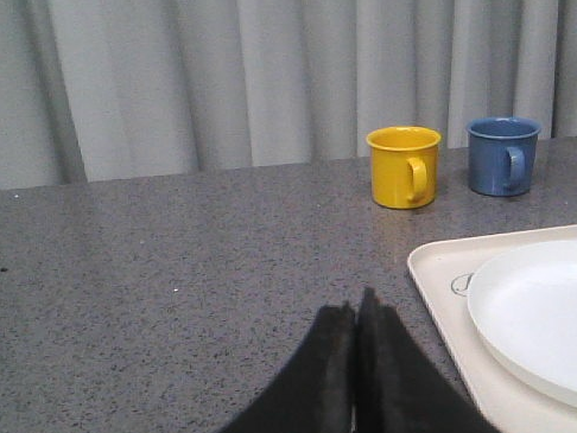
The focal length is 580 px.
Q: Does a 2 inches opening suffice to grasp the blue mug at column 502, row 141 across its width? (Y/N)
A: N
